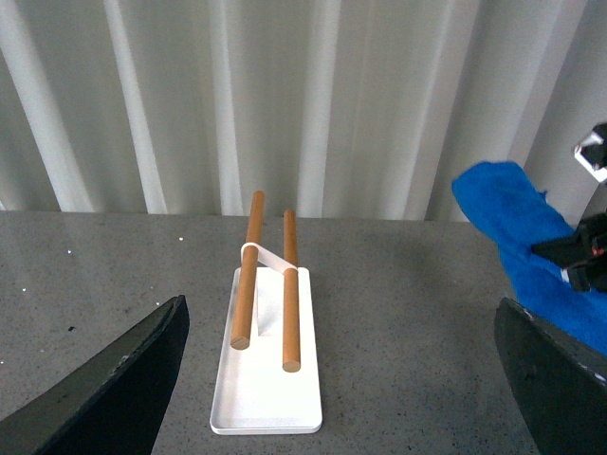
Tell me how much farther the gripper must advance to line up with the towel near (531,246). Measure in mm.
It's 188 millimetres.
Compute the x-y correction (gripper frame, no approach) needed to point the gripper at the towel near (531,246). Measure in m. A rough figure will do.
Go 0.18 metres to the right and 0.10 metres down.
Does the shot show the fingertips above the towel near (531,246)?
No.
